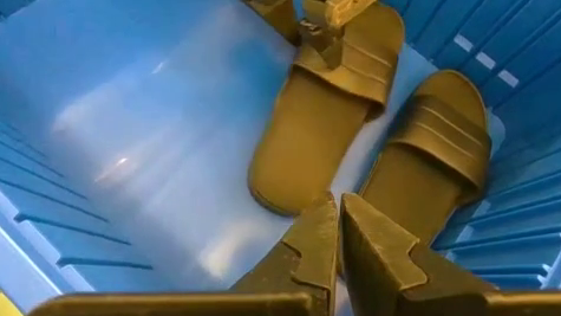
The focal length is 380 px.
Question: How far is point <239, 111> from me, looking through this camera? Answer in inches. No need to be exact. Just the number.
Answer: 17

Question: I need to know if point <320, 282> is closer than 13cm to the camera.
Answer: yes

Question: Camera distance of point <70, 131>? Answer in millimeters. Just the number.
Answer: 411

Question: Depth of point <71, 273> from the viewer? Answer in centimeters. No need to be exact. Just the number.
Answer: 19

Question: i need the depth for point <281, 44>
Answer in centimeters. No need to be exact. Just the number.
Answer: 46

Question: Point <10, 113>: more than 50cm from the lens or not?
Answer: no

